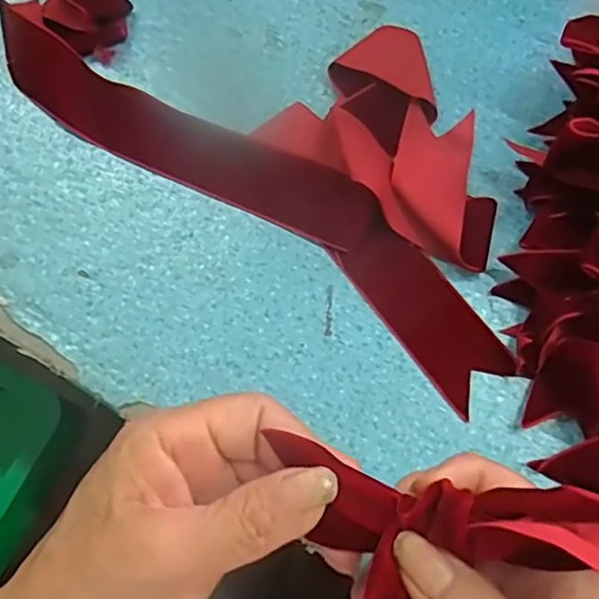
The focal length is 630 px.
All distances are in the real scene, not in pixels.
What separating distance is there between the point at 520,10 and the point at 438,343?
0.208m

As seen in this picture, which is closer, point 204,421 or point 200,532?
point 200,532

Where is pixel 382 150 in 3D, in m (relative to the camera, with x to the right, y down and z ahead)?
(0.043, -0.078, 0.324)

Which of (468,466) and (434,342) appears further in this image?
(434,342)

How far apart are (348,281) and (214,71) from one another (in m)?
0.149

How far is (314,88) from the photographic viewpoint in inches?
13.71

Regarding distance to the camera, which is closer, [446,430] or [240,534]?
[240,534]

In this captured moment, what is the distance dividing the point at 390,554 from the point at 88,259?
0.207 metres

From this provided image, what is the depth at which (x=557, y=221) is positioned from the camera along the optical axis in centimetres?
29.5

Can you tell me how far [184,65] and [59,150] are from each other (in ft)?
0.277

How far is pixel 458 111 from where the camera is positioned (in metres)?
0.338

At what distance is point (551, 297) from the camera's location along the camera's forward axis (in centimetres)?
28.7

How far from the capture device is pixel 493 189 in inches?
12.72

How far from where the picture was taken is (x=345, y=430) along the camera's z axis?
0.292m

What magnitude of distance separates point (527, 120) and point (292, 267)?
0.502ft

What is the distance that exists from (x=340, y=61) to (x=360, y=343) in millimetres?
156

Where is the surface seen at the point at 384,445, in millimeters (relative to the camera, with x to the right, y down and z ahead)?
(39, 66, 289)

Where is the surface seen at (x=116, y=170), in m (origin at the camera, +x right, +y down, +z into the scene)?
(-0.098, -0.070, 0.340)

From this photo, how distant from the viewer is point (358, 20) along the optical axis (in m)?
0.361

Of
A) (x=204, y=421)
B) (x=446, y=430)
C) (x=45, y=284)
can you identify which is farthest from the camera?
(x=45, y=284)

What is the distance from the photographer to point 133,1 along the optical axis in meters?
0.371

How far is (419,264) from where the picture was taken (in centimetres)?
31.2

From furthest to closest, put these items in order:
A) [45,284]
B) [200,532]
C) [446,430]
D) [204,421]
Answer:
[45,284]
[446,430]
[204,421]
[200,532]
